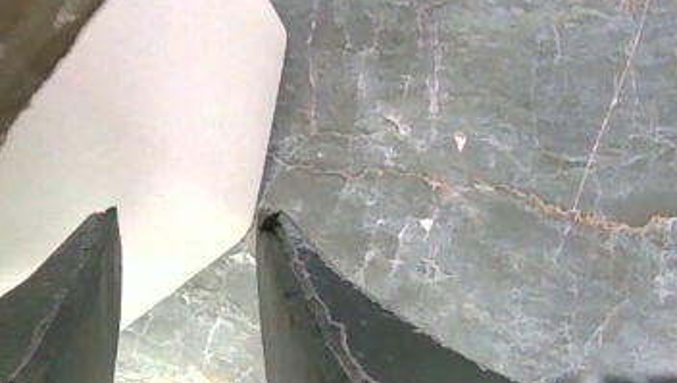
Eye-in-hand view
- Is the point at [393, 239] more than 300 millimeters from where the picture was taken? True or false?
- False.
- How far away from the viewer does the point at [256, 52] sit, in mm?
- 238 millimeters.
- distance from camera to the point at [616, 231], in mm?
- 221 millimeters.
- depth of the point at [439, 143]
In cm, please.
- 23.7 centimeters.
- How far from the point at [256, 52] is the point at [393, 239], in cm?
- 6.5 centimeters.
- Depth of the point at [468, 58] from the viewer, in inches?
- 9.4 inches.
